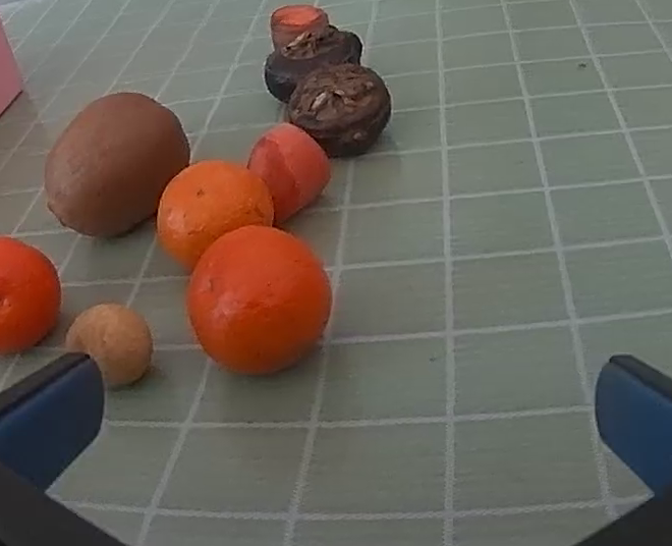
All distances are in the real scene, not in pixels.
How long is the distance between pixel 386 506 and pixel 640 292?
0.329 ft

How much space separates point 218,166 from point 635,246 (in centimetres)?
13.8

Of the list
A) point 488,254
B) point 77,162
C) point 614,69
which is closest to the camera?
point 488,254

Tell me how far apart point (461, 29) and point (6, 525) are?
1.152 ft

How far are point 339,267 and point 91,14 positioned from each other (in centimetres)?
35.3

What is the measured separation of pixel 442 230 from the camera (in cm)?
25.5

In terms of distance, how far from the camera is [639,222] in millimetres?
238

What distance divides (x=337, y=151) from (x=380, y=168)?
0.062ft

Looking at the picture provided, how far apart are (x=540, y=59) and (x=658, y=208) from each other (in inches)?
4.75

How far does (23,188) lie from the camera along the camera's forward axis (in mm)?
333

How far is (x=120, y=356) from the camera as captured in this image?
213 millimetres

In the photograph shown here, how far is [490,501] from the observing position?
0.173 m

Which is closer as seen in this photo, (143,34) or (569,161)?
(569,161)

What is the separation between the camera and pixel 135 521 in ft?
0.608

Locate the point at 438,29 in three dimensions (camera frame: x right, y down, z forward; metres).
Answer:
(0.053, -0.125, 0.374)

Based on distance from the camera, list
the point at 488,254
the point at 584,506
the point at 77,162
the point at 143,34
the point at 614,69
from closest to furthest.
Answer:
the point at 584,506 < the point at 488,254 < the point at 77,162 < the point at 614,69 < the point at 143,34

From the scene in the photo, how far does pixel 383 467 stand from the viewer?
0.187 m

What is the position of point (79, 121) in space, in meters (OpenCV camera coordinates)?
(-0.098, -0.056, 0.272)

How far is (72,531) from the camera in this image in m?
0.065

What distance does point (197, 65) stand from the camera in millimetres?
398

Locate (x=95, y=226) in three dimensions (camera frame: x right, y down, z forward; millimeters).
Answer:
(-89, -16, 272)

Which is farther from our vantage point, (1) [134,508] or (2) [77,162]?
(2) [77,162]

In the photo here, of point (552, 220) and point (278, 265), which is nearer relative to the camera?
point (278, 265)
